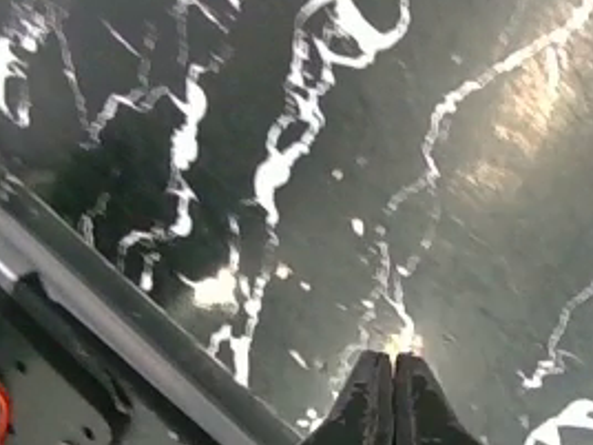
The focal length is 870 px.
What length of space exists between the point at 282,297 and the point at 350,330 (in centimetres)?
2.6

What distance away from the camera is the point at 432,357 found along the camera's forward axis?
23.7 cm

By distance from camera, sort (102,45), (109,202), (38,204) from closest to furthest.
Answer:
(102,45)
(109,202)
(38,204)

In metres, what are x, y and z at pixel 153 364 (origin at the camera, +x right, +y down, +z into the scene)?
(-0.052, 0.053, 0.329)

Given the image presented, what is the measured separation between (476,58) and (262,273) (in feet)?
0.33

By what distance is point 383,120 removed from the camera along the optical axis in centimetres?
22.2

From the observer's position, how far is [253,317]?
0.28m

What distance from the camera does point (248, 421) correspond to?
0.995ft

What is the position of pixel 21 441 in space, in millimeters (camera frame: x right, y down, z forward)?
(-116, 94, 381)

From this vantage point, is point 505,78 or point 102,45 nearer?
point 505,78

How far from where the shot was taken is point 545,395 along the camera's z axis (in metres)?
0.22

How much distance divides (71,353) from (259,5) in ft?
0.57

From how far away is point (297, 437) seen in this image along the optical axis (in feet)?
0.95

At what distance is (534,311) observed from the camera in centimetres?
21.1

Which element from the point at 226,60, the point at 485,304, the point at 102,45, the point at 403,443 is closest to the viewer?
the point at 403,443

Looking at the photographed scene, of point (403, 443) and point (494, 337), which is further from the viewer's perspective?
point (494, 337)

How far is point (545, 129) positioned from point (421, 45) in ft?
0.12

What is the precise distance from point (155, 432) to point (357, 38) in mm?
179

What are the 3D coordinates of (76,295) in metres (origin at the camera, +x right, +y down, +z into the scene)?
(-0.083, 0.028, 0.345)

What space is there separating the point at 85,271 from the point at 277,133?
0.12 m

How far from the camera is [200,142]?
0.27m

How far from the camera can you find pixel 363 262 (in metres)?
0.24
